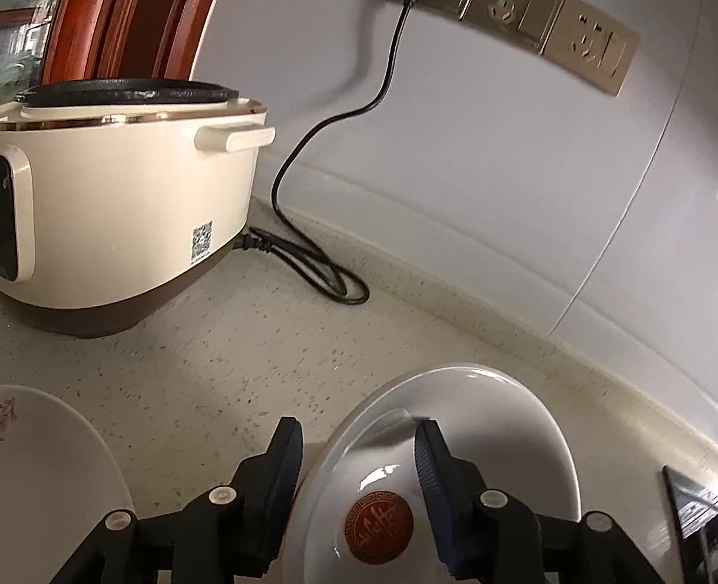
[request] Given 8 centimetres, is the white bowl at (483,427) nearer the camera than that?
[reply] no
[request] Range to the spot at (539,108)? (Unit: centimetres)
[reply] 29.8 centimetres
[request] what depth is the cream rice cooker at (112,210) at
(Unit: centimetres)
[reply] 17.5 centimetres
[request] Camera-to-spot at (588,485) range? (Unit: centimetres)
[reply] 25.5 centimetres
